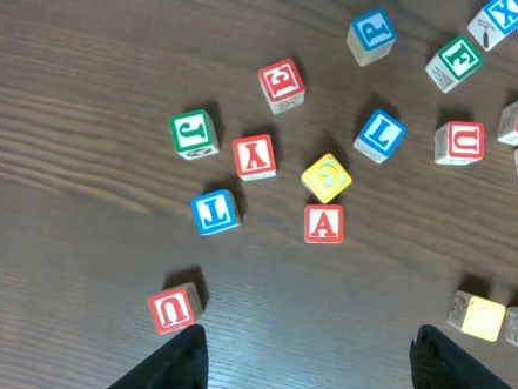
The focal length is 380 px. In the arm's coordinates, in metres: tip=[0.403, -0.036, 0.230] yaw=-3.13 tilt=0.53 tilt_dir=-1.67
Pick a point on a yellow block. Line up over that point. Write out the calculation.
Yellow block: at (325, 180)
Spot straight below the gripper: (288, 270)
Gap right in the picture ≈ 0.029 m
Gap up in the picture ≈ 0.074 m
Picture right, in the arm's axes = (cos(yaw), sin(yaw)) = (cos(-3.13), sin(-3.13)) = (-1.000, -0.012)
Picture up, in the arm's axes = (-sin(yaw), cos(yaw)) = (0.012, -1.000)
Move = gap right · picture right + gap up · picture up = 0.029 · (-1.000, -0.012) + 0.074 · (0.012, -1.000) = (-0.028, -0.074) m
Target = tip + move = (0.403, -0.036) + (-0.028, -0.074) = (0.375, -0.110) m
Length of the move = √((-0.028)² + (-0.074)²) = 0.079 m
Lined up already (within 0.02 m)? 0.079 ≥ 0.02, so no
